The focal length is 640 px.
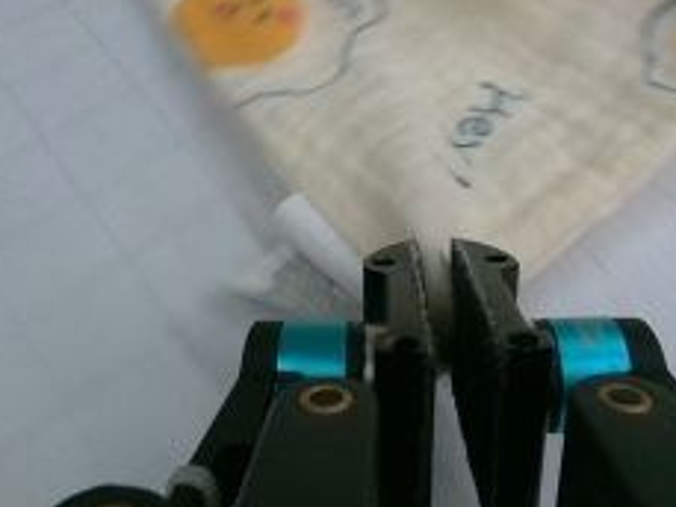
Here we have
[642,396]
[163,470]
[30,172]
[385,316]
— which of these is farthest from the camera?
[30,172]

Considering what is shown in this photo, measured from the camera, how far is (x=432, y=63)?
0.462 ft

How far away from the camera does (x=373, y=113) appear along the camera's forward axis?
12.6 cm

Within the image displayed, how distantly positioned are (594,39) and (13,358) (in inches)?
5.55

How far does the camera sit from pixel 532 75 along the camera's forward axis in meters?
0.138

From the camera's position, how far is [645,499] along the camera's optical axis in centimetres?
5.1

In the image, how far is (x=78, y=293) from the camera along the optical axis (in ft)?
0.417

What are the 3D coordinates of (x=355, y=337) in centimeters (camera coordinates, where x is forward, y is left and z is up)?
(8.1, -0.2, -1.1)

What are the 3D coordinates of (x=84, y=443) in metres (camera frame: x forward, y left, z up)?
(0.112, 0.044, -0.033)

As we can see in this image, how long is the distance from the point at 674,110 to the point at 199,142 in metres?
0.104

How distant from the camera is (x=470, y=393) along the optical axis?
84 millimetres

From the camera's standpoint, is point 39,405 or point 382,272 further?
point 39,405

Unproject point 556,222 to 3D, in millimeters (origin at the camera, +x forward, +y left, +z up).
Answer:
(112, -39, 5)

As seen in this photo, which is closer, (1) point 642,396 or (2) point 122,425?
(1) point 642,396

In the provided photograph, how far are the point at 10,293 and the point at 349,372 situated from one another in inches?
3.26

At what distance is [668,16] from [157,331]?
5.27 inches

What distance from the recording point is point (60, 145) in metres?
0.146

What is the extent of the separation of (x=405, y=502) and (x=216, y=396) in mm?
50

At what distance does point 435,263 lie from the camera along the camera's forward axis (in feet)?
0.333

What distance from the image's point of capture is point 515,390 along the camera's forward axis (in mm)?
73

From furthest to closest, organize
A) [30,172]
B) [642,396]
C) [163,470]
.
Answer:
[30,172] > [163,470] > [642,396]

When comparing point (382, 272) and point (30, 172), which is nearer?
point (382, 272)

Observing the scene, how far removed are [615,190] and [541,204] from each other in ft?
0.086
